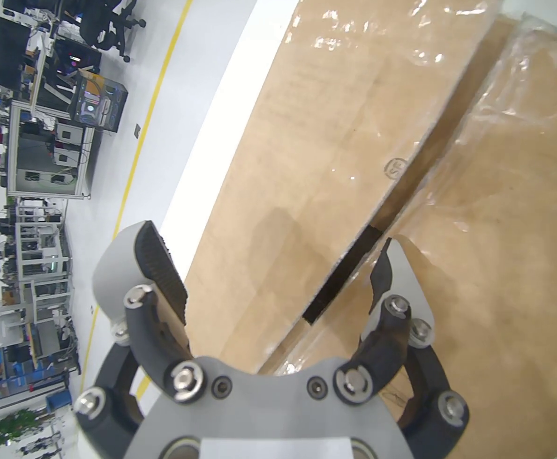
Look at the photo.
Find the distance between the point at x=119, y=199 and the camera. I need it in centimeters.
approx. 220.7cm
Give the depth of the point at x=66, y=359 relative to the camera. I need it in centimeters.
approx. 344.8cm
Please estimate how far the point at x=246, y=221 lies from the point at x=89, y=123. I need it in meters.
approx. 2.868m
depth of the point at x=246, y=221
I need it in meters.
approx. 0.172m
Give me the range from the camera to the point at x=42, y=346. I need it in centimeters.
approx. 332.0cm
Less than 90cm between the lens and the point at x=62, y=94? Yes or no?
no
